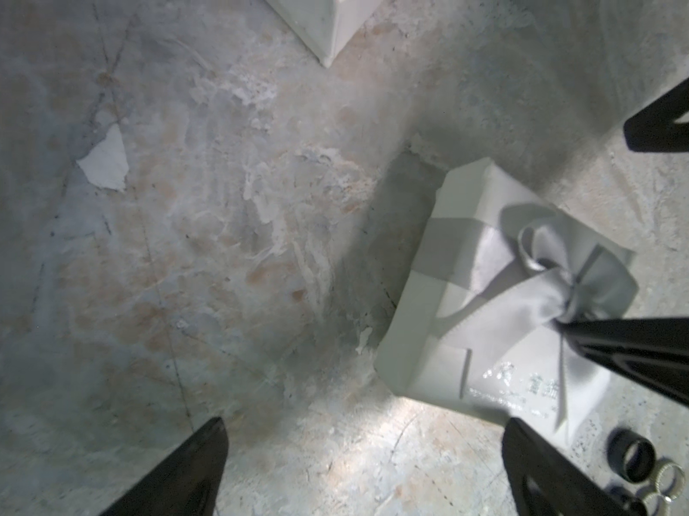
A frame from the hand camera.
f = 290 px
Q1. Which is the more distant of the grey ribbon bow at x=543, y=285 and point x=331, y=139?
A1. point x=331, y=139

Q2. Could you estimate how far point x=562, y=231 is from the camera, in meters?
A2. approximately 0.098 m

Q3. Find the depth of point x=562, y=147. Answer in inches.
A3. approximately 5.3 in

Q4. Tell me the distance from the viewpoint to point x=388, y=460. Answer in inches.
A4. approximately 4.9 in

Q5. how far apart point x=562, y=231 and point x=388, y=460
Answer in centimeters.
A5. approximately 11.2 cm

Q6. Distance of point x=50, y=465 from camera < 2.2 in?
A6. no

